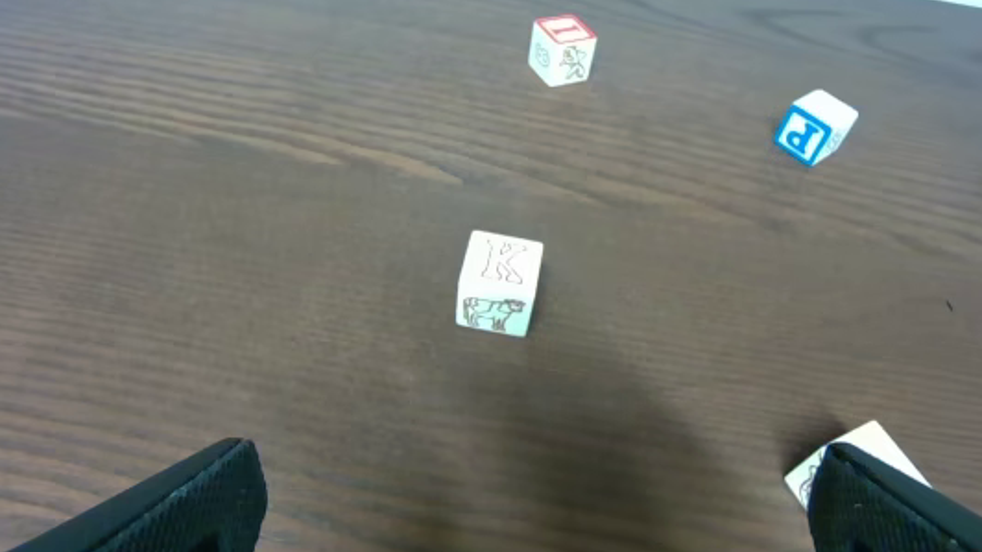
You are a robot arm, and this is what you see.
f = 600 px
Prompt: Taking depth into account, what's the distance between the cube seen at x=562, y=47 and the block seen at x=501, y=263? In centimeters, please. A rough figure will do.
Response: 18 cm

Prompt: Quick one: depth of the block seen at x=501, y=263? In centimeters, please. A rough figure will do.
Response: 24 cm

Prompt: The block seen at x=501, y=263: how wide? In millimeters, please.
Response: 30 mm

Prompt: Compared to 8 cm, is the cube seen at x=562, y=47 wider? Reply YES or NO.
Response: NO

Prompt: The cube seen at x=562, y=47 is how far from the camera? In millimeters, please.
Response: 357 mm

